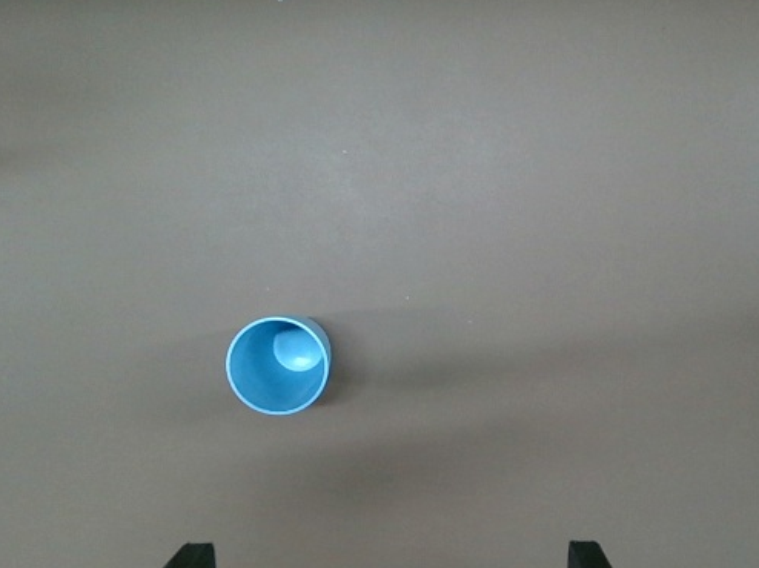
Query: width of the blue cup near (278, 359)? (in mm)
Result: approximately 93mm
